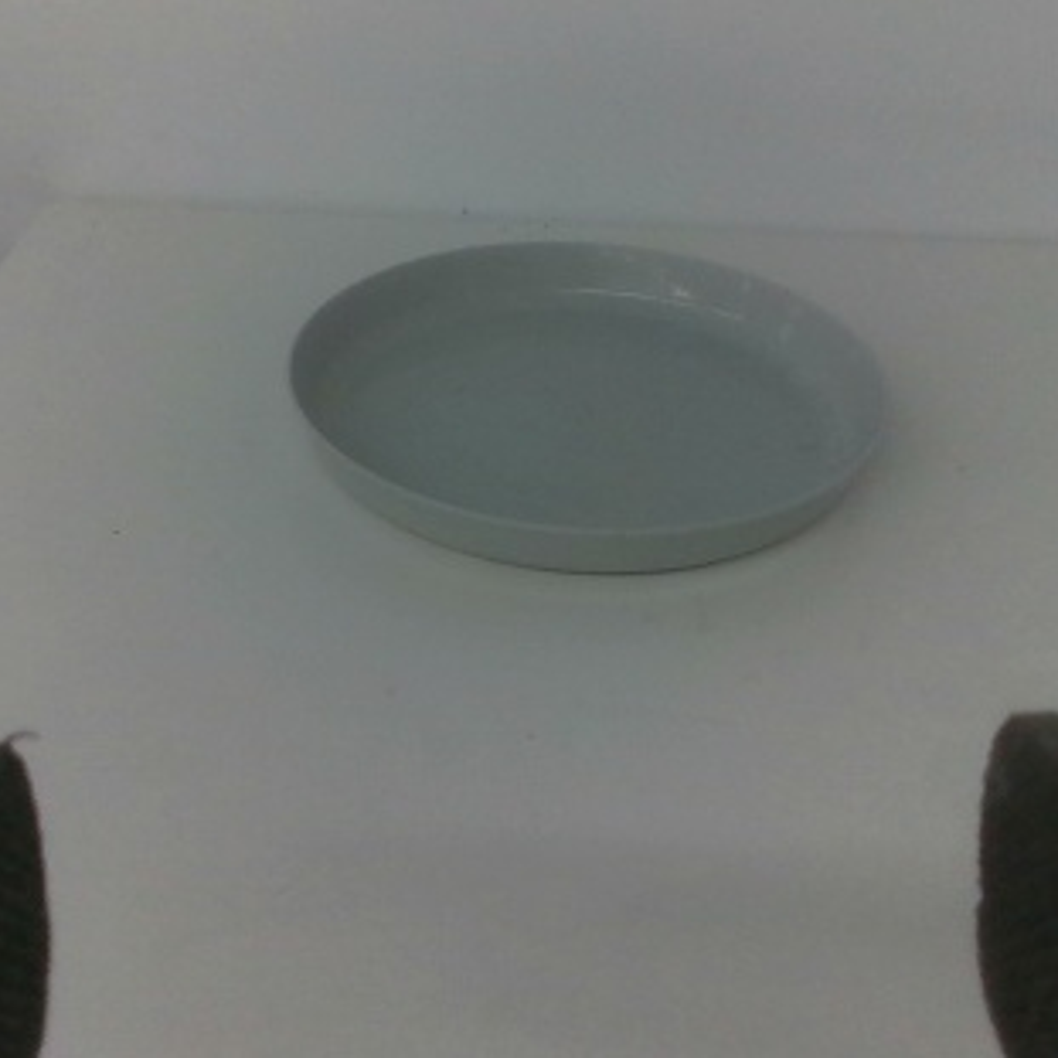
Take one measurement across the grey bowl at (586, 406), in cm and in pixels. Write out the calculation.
Real span ≈ 17.6 cm
Opposite edges: (301, 406), (882, 406)
Span in the image = 882 − 301 = 581 px
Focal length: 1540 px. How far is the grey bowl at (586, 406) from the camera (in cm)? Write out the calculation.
Distance from the camera = focal length × real span / span in the image = 1540 × 17.6 / 581 = 46.7 cm
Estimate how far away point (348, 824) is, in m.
0.332
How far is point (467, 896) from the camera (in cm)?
31.6
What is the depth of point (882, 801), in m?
0.342
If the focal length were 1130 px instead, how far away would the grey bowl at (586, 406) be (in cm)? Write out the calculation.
Distance from the camera = focal length × real span / span in the image = 1130 × 17.6 / 581 = 34.2 cm
